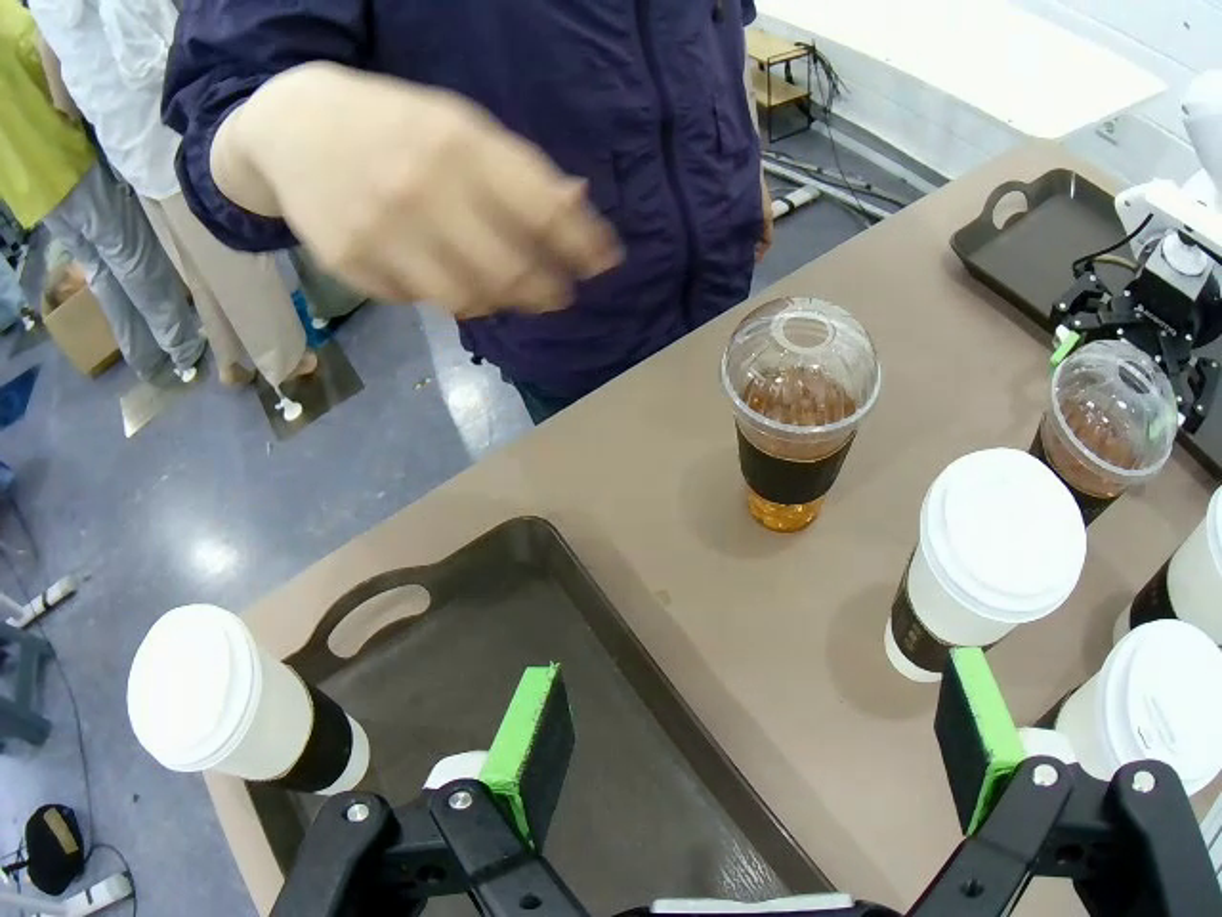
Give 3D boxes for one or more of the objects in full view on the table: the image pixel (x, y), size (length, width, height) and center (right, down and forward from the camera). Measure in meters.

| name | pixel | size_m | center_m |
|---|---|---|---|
| clear plastic cup | [800, 377] | [0.086, 0.064, 0.176] | [0.115, -0.010, 0.427] |

